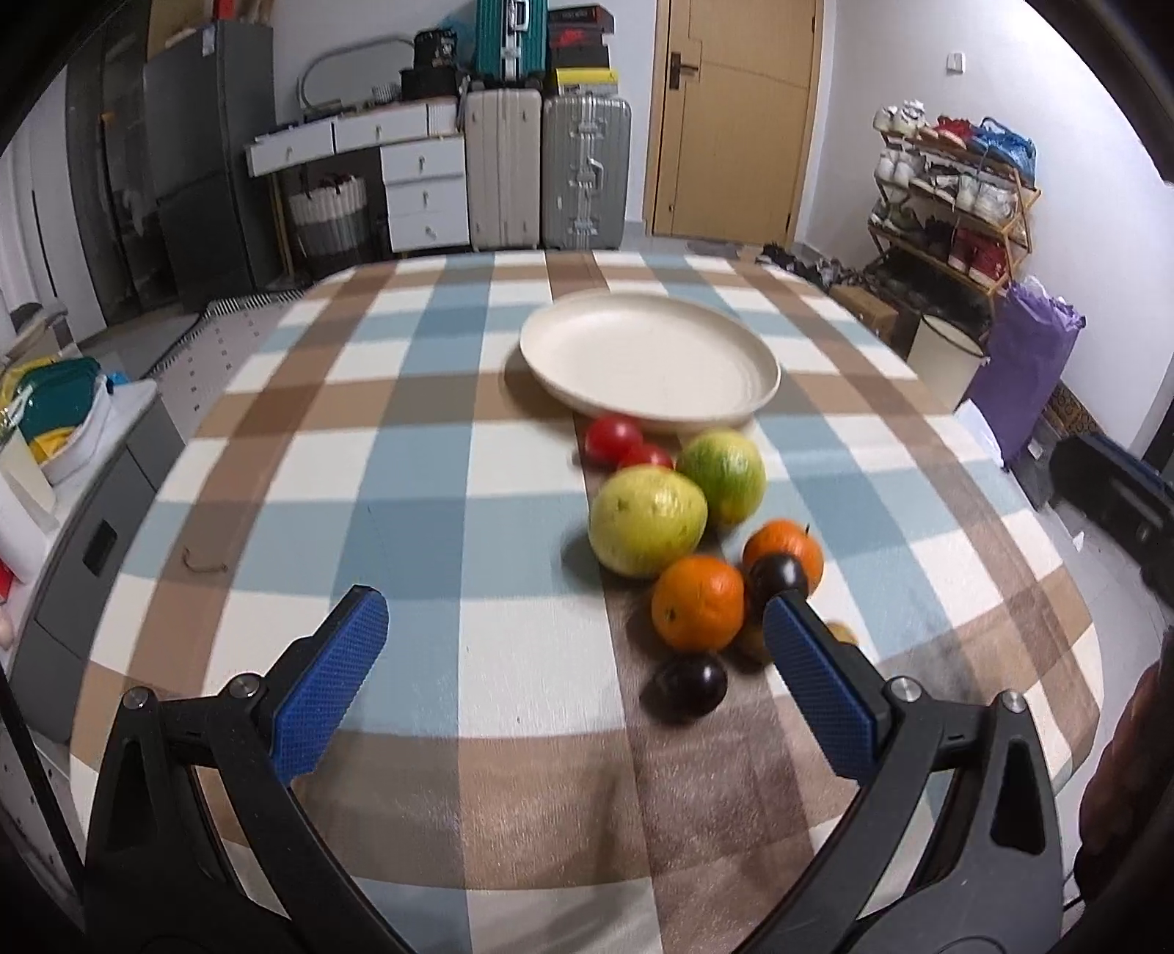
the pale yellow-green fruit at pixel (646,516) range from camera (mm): 209
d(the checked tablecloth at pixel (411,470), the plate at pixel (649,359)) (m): 0.234
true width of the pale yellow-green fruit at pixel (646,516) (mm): 58
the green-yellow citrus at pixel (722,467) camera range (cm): 23.9
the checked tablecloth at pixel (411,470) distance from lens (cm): 30.1
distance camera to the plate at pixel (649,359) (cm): 40.8
